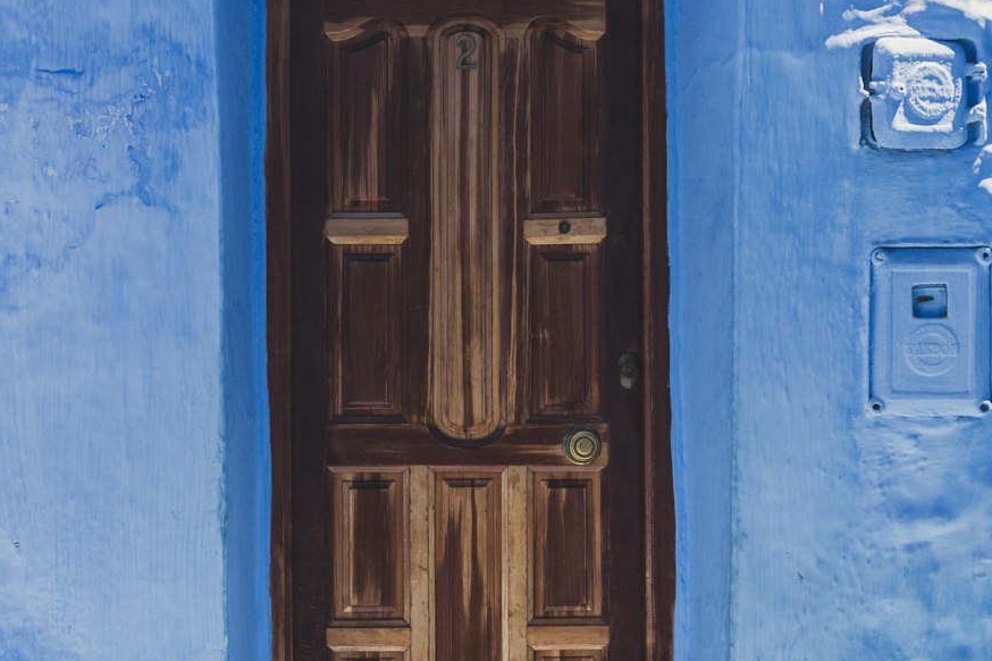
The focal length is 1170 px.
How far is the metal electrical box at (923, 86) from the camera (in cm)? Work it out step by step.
Edge pixels: (861, 104), (986, 104)
Real span ≈ 26.1 cm
Span in the image = 986 - 861 = 125 px
Depth = focal length × real span / span in the image = 1170 × 26.1 / 125 = 244.3 cm
